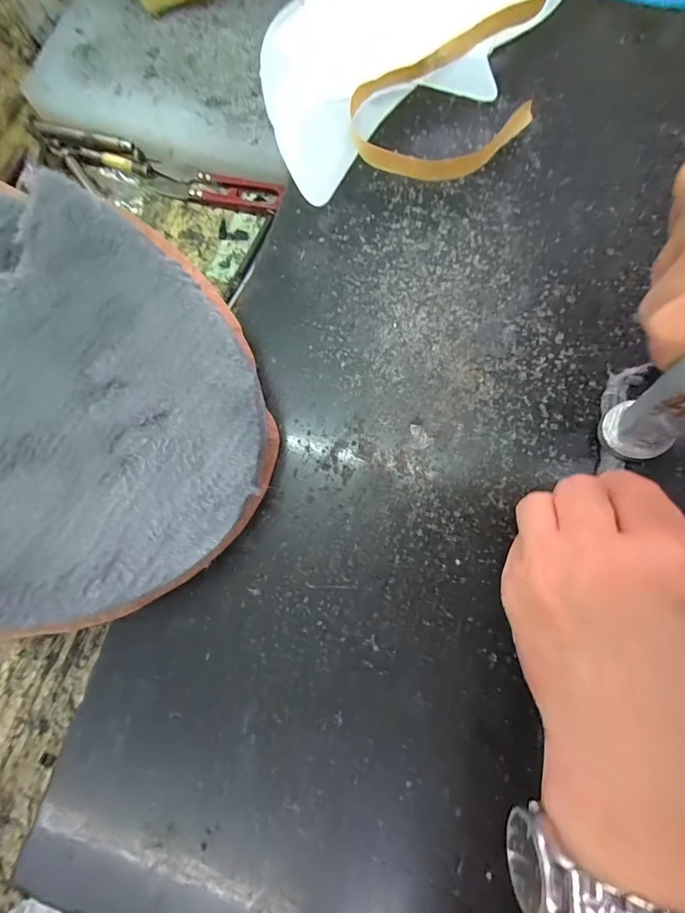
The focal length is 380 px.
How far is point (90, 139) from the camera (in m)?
0.276
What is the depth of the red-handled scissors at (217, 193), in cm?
27.4
